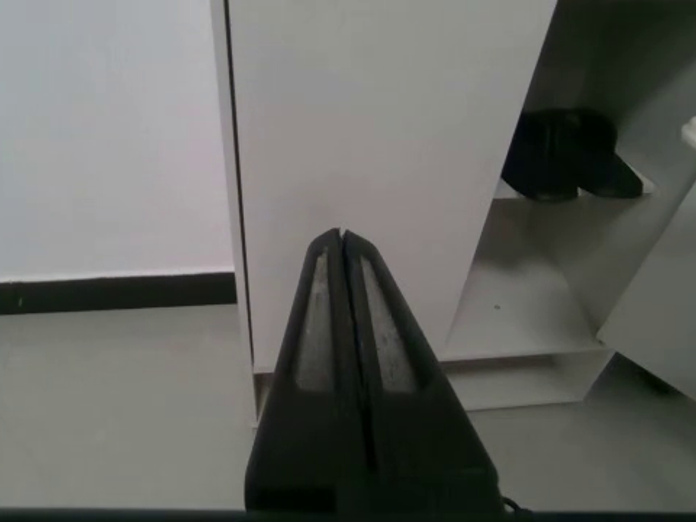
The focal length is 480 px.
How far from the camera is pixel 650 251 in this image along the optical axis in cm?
57.5

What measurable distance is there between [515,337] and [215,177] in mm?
466

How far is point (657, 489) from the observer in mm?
666

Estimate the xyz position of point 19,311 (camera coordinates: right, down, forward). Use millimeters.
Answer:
(-542, 83, 735)

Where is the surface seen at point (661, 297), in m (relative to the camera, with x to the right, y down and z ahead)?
(0.352, 0.042, 0.568)

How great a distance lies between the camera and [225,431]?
64.4cm

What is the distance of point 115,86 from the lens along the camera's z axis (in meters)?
0.565

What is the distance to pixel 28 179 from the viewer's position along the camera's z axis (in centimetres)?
61.7

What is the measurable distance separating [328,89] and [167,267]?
1.651ft

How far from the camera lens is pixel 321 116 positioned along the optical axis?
364mm

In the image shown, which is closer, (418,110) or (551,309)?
(418,110)

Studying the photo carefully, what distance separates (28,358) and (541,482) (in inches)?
30.18

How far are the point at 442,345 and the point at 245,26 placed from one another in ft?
1.385

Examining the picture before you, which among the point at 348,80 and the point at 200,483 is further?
the point at 200,483

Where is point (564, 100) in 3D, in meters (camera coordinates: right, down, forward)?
(0.294, -0.219, 0.680)

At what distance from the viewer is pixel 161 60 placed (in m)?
0.557

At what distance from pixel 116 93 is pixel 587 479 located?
2.608 ft

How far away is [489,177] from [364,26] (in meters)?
0.178

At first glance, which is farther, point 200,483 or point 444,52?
point 200,483

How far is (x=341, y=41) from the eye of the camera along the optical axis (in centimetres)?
33.2

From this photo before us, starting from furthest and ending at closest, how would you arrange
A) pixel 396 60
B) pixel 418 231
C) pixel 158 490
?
pixel 158 490 > pixel 418 231 > pixel 396 60

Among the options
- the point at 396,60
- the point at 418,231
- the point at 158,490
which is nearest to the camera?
the point at 396,60

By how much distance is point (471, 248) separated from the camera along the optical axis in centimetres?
49.1
